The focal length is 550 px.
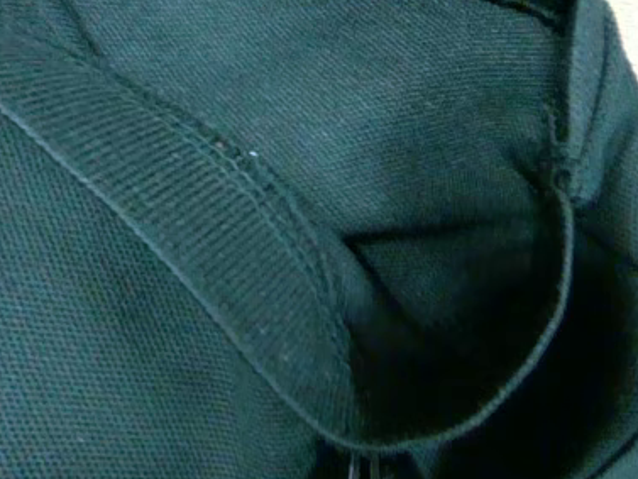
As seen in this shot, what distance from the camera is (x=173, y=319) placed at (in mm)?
90

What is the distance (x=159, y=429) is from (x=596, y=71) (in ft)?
0.39

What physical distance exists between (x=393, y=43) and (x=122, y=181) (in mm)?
58

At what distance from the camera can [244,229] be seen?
0.308ft

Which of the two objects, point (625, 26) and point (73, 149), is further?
point (625, 26)

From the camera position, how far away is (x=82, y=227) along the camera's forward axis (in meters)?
0.09

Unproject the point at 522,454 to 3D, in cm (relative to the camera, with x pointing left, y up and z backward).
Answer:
(-4.1, -4.3, -10.6)

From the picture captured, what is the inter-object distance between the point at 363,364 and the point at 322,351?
1.0cm

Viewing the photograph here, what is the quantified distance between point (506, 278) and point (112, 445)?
0.08 meters

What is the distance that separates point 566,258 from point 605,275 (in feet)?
0.04

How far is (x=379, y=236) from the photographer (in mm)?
110

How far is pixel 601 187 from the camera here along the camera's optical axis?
0.12 meters

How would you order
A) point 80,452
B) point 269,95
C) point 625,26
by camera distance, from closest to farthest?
1. point 80,452
2. point 269,95
3. point 625,26

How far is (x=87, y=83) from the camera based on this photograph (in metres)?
0.10

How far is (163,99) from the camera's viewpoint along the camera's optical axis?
10.2cm

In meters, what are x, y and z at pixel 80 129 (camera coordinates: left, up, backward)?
(0.037, 0.017, -0.090)

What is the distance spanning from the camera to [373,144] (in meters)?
0.11

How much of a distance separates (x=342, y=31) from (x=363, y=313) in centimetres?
5.5

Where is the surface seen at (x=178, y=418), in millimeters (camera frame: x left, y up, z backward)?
(22, -28, -88)

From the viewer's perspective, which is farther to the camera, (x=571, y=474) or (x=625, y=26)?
(x=625, y=26)

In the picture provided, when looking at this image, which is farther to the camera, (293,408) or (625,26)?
(625,26)

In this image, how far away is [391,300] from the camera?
4.25 inches

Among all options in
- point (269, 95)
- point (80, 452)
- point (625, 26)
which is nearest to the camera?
point (80, 452)
